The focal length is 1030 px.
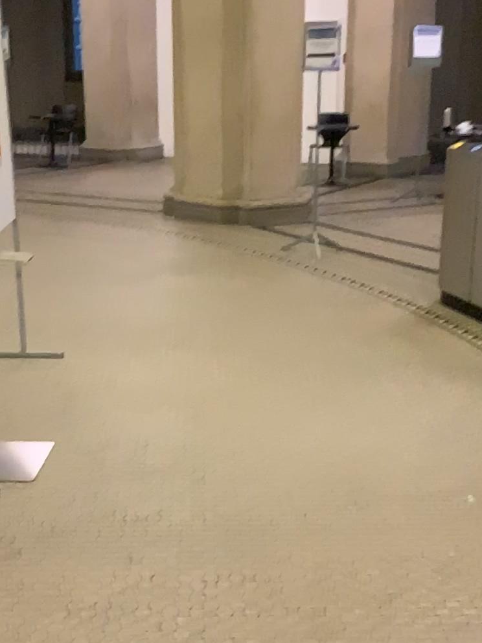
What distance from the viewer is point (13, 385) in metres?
4.83

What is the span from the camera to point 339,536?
11.1 feet

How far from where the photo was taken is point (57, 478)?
385 centimetres

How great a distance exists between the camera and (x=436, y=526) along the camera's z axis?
3468 mm

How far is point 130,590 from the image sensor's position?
3.05 m

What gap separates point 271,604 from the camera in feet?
9.77

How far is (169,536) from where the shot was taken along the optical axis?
3.41 metres

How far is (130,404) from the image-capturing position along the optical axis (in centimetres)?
461
